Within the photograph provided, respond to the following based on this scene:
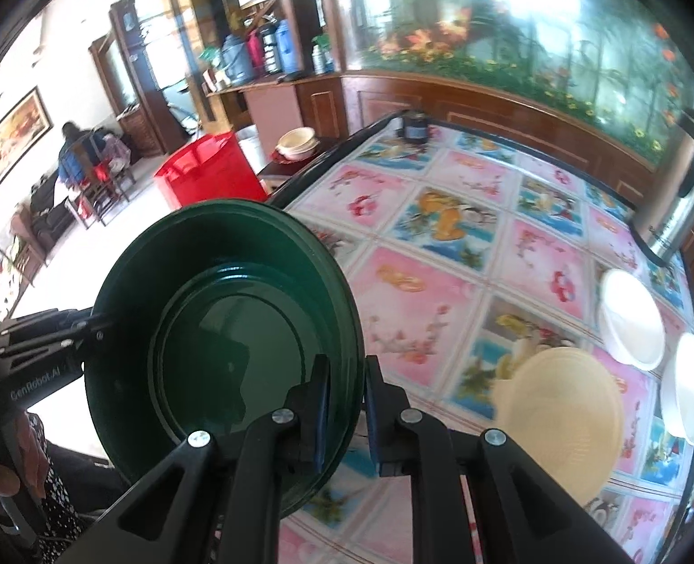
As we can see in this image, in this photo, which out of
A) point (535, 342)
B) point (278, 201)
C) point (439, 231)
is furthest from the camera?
point (278, 201)

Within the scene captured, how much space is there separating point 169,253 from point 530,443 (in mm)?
323

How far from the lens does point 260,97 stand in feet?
4.116

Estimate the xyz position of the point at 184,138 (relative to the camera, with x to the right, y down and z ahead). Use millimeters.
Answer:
(-2129, -1913, 2841)

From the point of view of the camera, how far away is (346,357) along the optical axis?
106 millimetres

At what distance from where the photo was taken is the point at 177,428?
14.5 centimetres

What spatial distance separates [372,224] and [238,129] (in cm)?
197.8

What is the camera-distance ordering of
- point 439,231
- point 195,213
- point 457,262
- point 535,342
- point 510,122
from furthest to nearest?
point 510,122 → point 439,231 → point 457,262 → point 535,342 → point 195,213

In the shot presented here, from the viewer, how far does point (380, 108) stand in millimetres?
1178

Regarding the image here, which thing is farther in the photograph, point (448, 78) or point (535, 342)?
point (448, 78)

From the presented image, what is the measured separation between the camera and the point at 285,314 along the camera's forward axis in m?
0.172

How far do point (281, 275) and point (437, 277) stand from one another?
0.186 m

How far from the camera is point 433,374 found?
0.230 m

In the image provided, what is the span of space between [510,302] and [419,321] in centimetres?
10.7

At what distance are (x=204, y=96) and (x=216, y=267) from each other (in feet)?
7.105

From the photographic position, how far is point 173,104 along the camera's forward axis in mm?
2664

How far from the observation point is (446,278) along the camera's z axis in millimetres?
290

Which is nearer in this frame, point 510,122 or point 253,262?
point 253,262

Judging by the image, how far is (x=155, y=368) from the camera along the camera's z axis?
0.157 meters

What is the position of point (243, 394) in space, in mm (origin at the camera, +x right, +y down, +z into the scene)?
(-65, 71, 157)

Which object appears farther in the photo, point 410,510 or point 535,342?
point 535,342

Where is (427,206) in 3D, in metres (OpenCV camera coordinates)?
(0.111, -0.105, 0.364)

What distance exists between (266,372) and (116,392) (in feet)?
0.356
